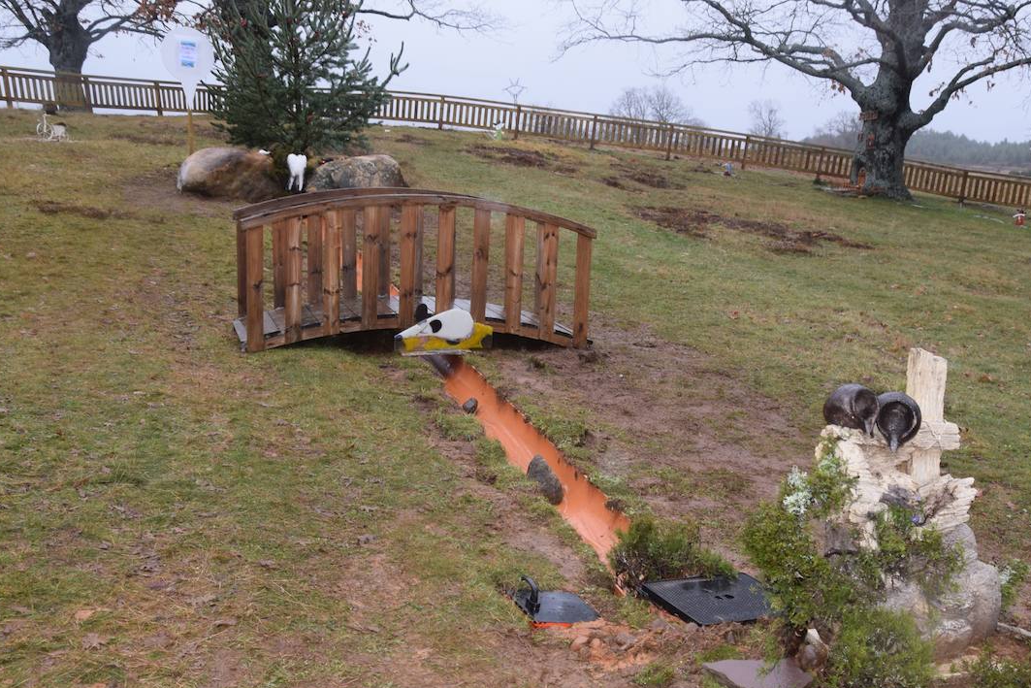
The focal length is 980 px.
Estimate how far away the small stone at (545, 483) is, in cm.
685.5
